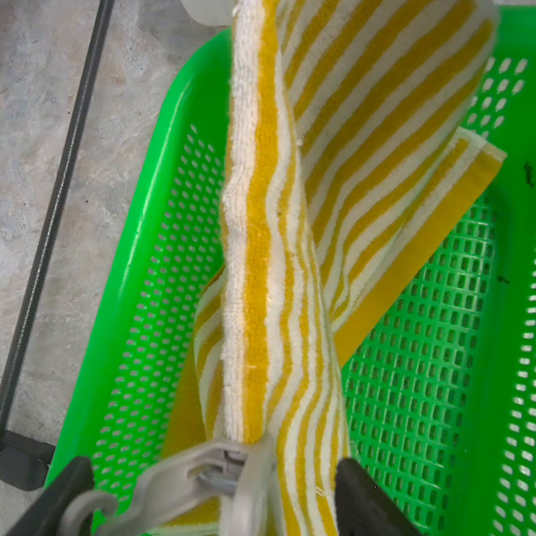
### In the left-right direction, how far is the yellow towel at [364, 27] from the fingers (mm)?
right 57

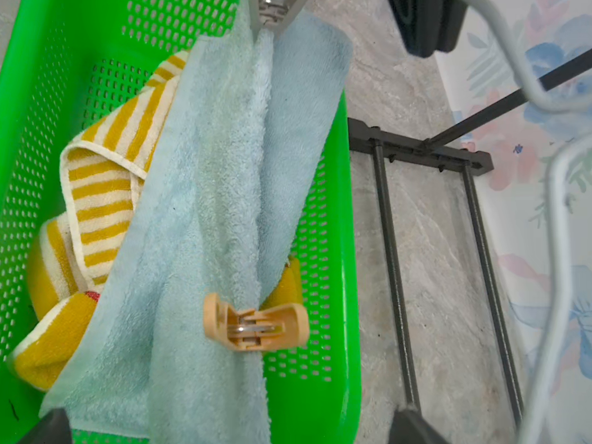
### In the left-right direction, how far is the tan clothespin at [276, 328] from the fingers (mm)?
right 12

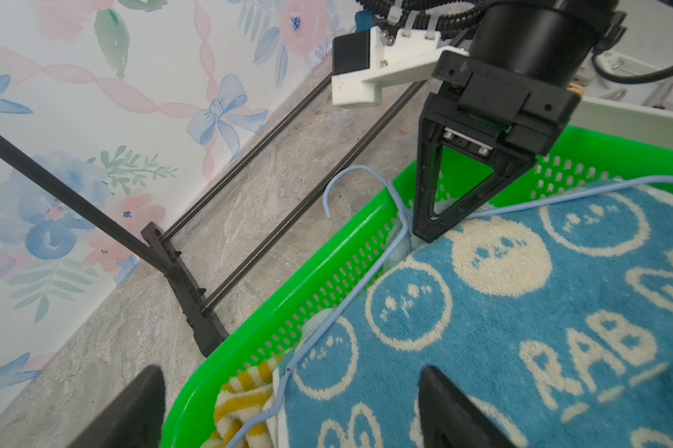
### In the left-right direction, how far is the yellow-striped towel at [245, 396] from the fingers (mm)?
left 37

